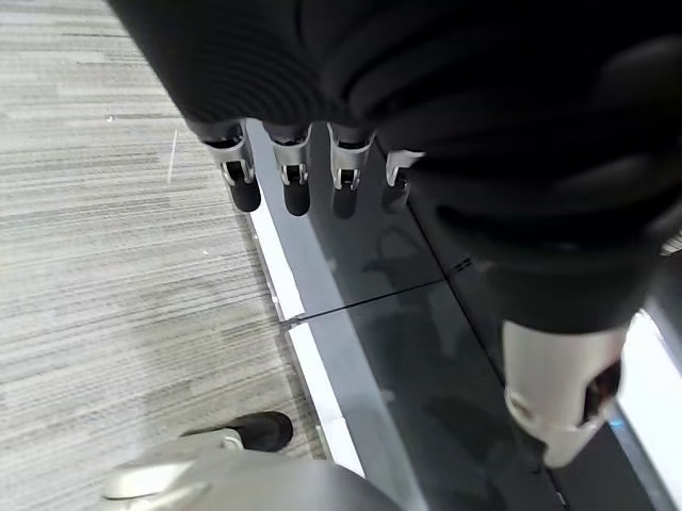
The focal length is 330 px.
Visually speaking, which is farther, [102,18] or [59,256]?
[102,18]

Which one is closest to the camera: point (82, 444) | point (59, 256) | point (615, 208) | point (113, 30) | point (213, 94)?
point (615, 208)

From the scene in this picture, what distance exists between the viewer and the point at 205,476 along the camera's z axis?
252 mm

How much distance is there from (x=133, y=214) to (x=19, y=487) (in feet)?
1.55

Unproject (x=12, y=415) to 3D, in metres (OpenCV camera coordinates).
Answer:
(-0.499, 0.210, 0.485)

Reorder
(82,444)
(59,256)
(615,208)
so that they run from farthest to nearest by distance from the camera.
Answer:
(59,256), (82,444), (615,208)

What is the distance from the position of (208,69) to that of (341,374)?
503 mm

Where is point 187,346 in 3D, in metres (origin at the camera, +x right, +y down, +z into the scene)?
(-0.293, 0.131, 0.602)

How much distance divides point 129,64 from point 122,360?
0.73 meters

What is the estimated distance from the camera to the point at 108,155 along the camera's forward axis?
0.70 metres

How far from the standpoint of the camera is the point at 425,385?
573 millimetres

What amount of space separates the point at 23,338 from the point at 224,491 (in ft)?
1.78

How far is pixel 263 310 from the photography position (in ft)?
2.22

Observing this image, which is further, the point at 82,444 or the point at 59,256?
the point at 59,256

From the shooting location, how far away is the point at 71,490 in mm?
476

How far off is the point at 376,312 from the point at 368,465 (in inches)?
9.44

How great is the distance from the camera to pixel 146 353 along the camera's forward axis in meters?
0.58

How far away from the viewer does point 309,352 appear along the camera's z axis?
0.53 meters

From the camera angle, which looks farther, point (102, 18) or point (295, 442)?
point (102, 18)

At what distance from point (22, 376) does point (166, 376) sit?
0.20m

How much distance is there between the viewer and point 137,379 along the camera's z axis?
557mm

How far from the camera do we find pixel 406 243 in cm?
68.8

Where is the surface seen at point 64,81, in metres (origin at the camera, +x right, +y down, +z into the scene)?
(-0.636, -0.434, 0.736)
